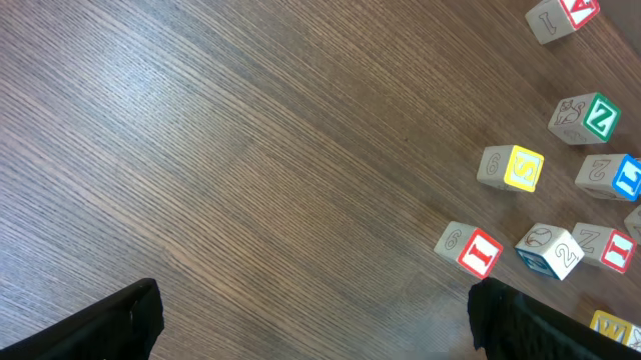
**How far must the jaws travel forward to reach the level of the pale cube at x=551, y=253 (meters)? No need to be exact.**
0.13 m from the fingertips.

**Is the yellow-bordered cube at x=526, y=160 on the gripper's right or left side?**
The answer is right.

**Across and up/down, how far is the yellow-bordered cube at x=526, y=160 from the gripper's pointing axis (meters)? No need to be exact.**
Move the gripper 0.15 m to the right and 0.02 m down.

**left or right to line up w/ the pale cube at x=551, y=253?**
Right, no doubt.

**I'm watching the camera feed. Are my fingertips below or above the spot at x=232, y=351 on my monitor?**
The fingertips appear above the spot at x=232, y=351 in the frame.

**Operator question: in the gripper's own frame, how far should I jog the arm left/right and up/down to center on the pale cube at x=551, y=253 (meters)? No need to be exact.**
The sideways and vertical offset from the gripper's axis to the pale cube at x=551, y=253 is 0.18 m to the right and 0.09 m down.

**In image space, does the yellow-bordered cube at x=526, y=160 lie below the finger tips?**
No.

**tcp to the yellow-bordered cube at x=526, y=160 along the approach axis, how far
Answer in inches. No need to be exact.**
6 in in the pointing direction.

